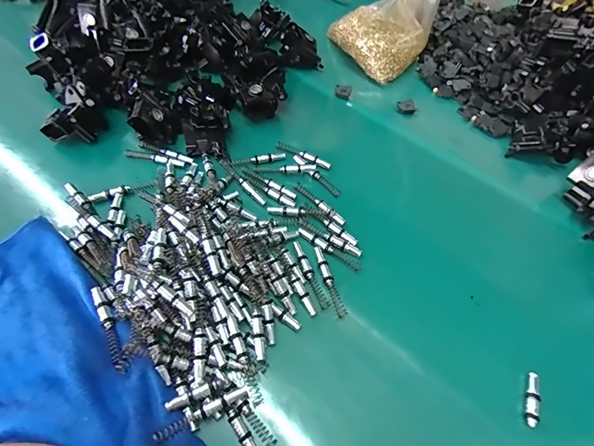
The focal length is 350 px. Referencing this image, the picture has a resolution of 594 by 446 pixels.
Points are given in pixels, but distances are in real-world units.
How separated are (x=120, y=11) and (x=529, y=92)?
704mm

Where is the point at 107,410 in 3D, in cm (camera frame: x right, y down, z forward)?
(-17.0, 16.8, 31.1)

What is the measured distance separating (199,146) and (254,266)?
0.205m

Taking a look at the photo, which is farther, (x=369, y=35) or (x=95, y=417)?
(x=369, y=35)

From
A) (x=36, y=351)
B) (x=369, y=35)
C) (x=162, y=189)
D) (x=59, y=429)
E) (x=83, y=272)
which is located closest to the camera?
(x=59, y=429)

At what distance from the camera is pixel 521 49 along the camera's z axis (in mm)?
601

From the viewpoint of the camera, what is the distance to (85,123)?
1.599 ft

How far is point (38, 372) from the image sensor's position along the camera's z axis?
1.066 feet

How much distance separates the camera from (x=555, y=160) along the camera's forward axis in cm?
53.7

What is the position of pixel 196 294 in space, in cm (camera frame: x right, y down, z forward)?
(-10.3, 7.4, 35.6)

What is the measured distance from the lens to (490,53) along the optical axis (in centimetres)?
61.9

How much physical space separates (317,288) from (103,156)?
40.1 centimetres

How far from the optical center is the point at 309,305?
382 millimetres

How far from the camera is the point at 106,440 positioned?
304 mm

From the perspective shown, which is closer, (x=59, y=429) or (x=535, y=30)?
(x=59, y=429)

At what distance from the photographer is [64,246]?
39.7cm

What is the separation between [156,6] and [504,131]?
622mm

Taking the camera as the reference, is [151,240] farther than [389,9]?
No

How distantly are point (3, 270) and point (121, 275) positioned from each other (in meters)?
0.131

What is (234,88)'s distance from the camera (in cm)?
52.0

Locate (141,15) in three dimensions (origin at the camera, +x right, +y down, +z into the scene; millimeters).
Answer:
(-259, -346, 578)

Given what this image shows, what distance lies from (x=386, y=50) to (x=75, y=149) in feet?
1.714

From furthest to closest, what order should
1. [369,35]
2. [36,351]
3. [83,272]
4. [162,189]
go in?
[369,35] > [162,189] > [83,272] > [36,351]
